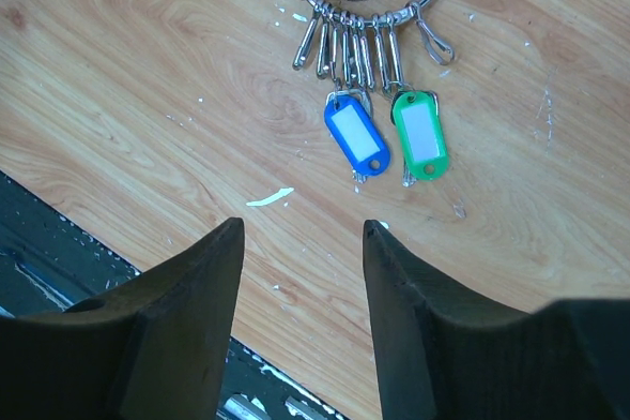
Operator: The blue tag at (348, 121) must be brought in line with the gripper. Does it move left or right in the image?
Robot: Left.
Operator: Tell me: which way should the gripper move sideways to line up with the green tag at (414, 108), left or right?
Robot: Right.
